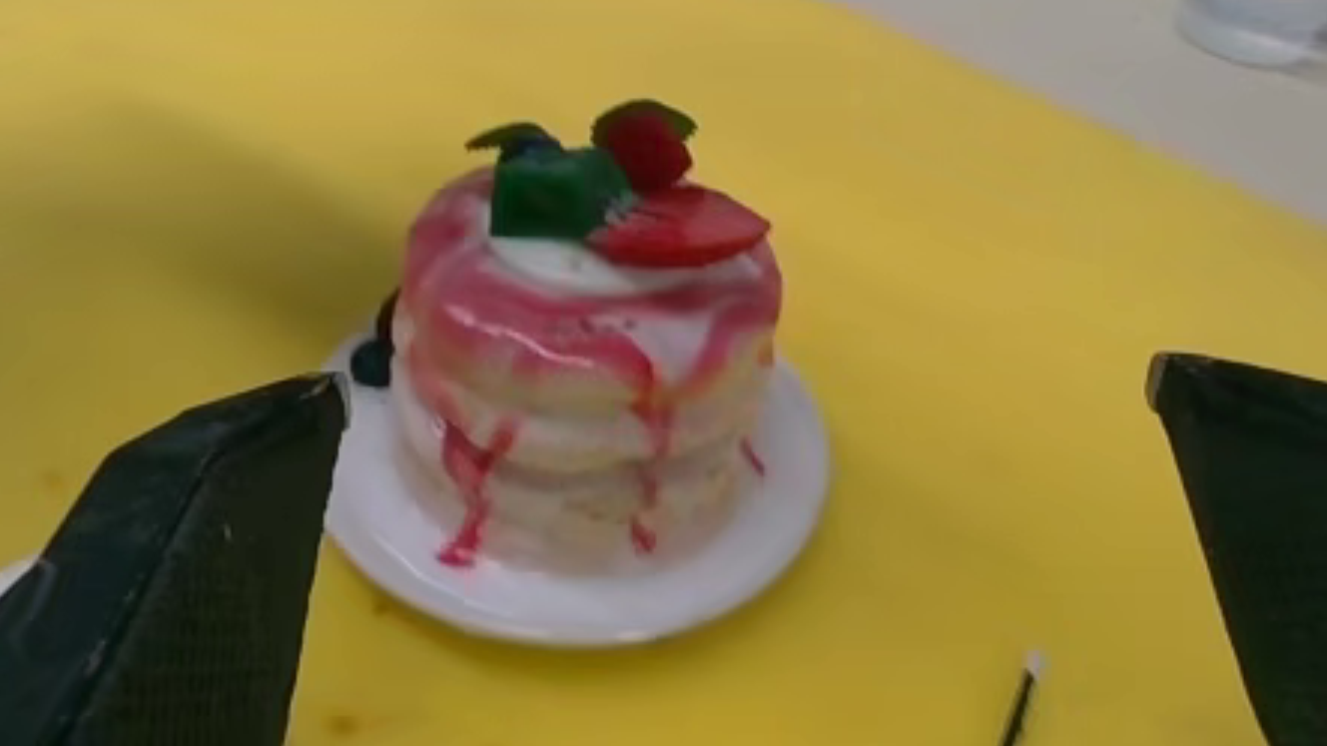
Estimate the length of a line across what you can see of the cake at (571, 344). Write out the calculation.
Actual size ≈ 9.2 cm
Endpoints: (531, 128), (613, 570)
Size in pixels = sqrt((613 - 531)^2 + (570 - 128)^2) = 450 px
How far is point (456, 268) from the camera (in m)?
0.22
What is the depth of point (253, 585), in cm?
7.9
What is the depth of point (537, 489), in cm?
22.9
